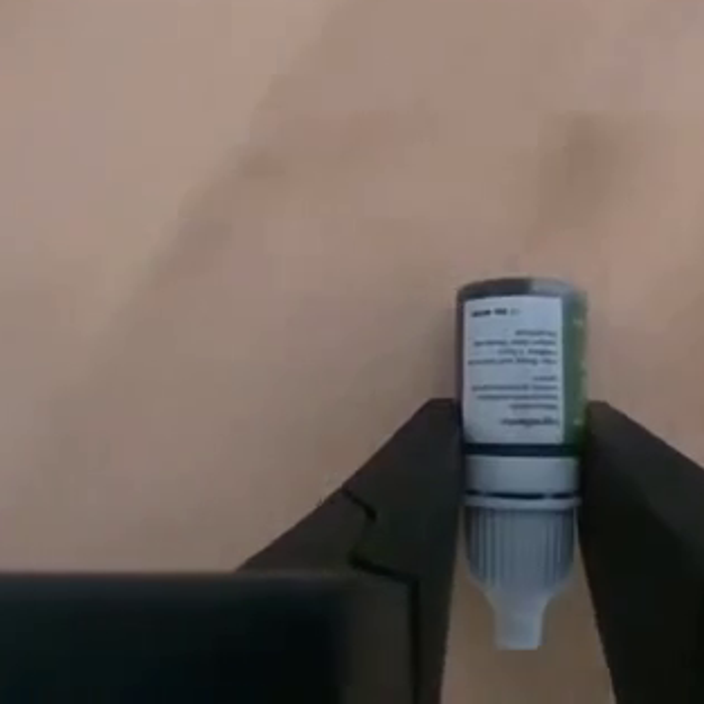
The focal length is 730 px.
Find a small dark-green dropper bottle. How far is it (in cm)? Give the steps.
Pixel: (520, 354)
Endpoints: (521, 280), (521, 648)
Apparent size = 648 − 280 = 368 px
True size ≈ 4.6 cm
Distance from the camera = focal length × true size / apparent size = 730 × 4.6 / 368 = 9.1 cm
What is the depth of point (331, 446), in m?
0.109
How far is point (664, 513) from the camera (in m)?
0.070
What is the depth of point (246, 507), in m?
0.107
